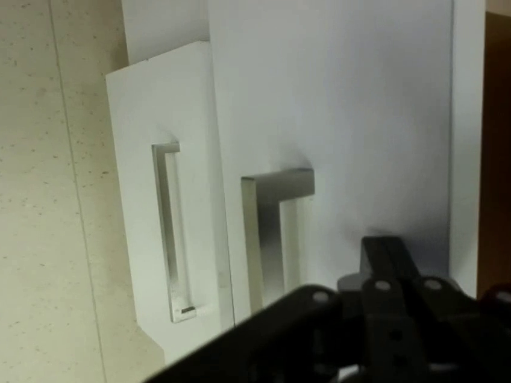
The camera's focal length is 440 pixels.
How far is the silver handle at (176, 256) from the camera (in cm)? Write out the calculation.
Actual span: about 24.8 cm
Edge pixels: (165, 144), (183, 319)
Span in pixels = sqrt((183 - 165)^2 + (319 - 144)^2) = 176 px
Distance = focal length * actual span / span in pixels = 440 * 24.8 / 176 = 62.0 cm
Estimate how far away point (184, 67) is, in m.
0.535
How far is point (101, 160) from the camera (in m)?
0.880
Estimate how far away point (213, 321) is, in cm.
59.3
